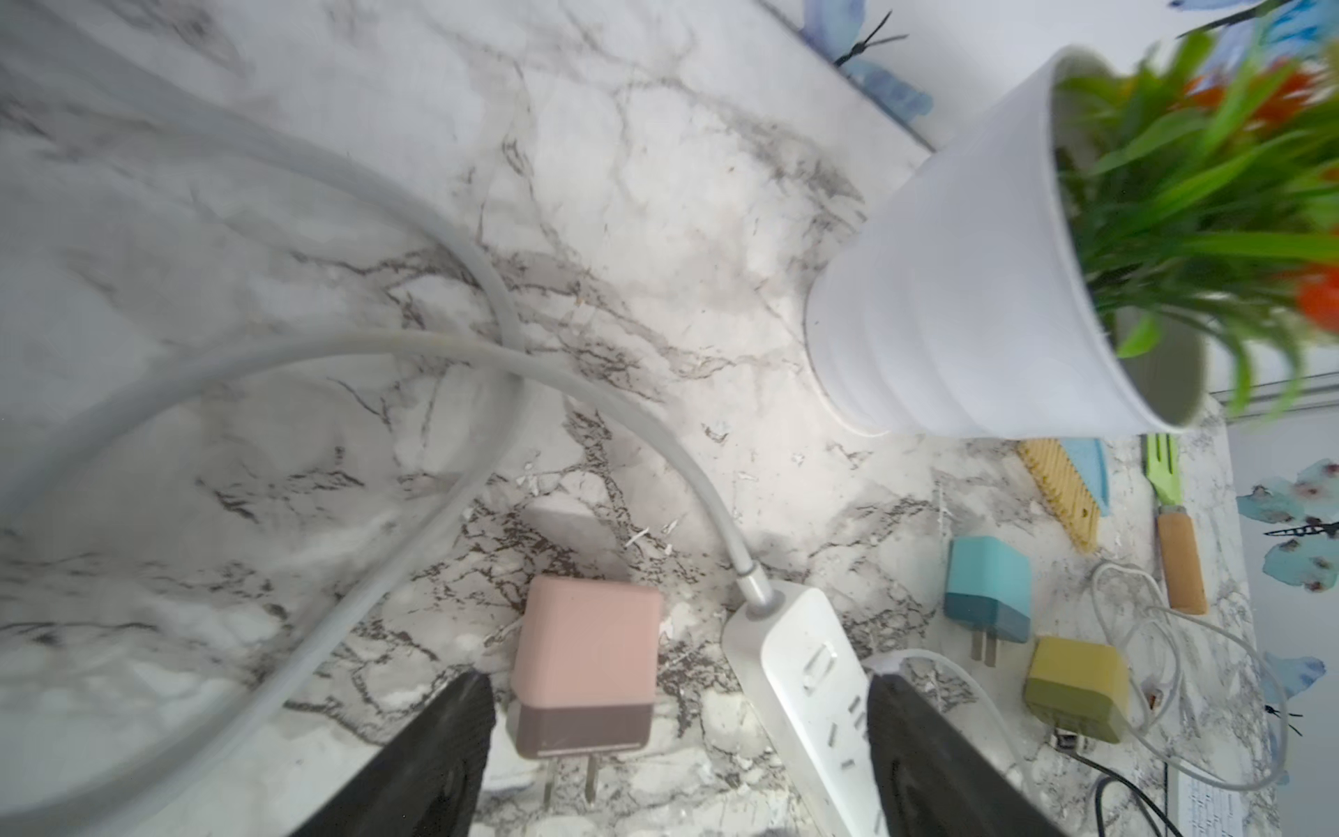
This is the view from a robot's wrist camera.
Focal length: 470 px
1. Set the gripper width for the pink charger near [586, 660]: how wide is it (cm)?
4.4 cm
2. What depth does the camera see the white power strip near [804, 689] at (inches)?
7.1 in
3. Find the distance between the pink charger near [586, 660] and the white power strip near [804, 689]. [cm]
9.0 cm
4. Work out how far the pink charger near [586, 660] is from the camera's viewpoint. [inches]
5.6 in
